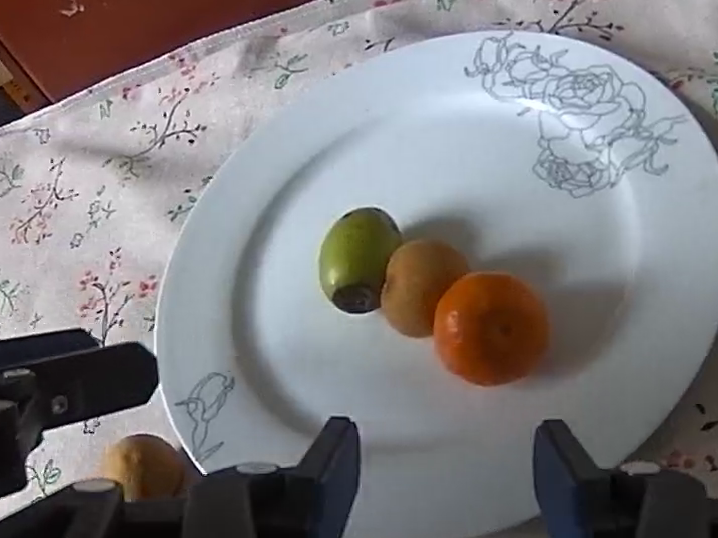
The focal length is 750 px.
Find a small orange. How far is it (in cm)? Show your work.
Position in the image: (491, 326)
Opposite edges: (434, 329), (548, 329)
Size in the image = 548 - 434 = 114 px
Physical size ≈ 3.2 cm
Distance = focal length * physical size / size in the image = 750 * 3.2 / 114 = 21.1 cm
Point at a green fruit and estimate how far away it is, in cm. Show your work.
Position in the image: (357, 249)
Opposite edges: (338, 307), (373, 208)
Size in the image = sqrt((373 - 338)^2 + (307 - 208)^2) = 105 px
Physical size ≈ 3.4 cm
Distance = focal length * physical size / size in the image = 750 * 3.4 / 105 = 24.3 cm
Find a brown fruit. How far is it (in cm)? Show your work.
Position in the image: (425, 267)
Opposite edges: (392, 327), (441, 242)
Size in the image = sqrt((441 - 392)^2 + (327 - 242)^2) = 98 px
Physical size ≈ 3.0 cm
Distance = focal length * physical size / size in the image = 750 * 3.0 / 98 = 23.0 cm
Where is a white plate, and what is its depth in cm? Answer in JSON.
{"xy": [541, 154], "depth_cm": 26.5}
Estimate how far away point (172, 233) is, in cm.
30.8
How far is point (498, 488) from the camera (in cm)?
19.2
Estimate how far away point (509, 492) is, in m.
0.190
